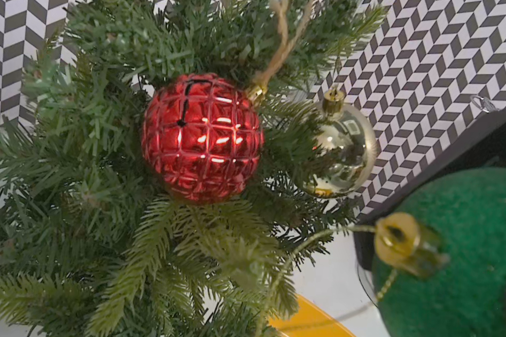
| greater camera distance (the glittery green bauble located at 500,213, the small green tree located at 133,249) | small green tree |
